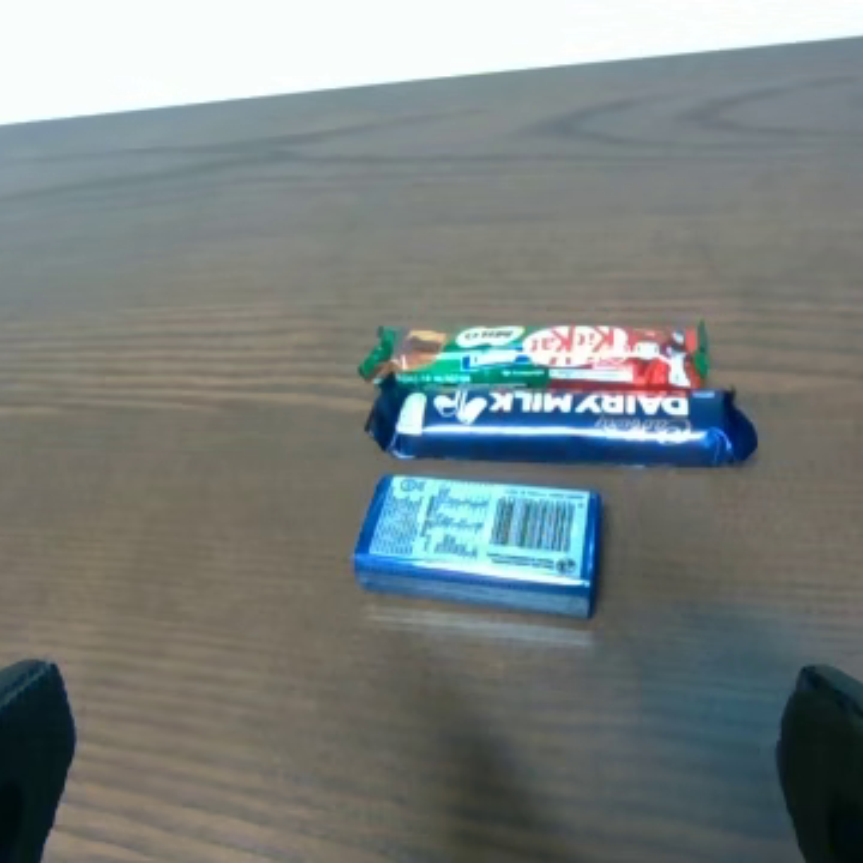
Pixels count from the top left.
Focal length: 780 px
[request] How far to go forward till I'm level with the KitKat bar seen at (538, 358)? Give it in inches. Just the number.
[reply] 8.8
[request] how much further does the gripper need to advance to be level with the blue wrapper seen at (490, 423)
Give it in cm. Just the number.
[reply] 19.5
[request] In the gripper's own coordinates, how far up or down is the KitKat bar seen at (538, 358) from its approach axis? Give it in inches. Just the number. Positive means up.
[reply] -1.5
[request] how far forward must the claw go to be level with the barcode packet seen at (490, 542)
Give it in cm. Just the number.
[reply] 13.7
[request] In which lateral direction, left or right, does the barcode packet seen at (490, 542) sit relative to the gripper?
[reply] right
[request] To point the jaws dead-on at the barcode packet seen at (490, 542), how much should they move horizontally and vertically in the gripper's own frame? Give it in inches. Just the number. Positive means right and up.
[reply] 0.9, -2.7
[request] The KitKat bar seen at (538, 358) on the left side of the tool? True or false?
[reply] false
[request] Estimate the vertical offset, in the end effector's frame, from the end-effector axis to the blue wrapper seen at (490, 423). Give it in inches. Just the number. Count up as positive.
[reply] -2.2
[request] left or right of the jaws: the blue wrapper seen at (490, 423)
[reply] right
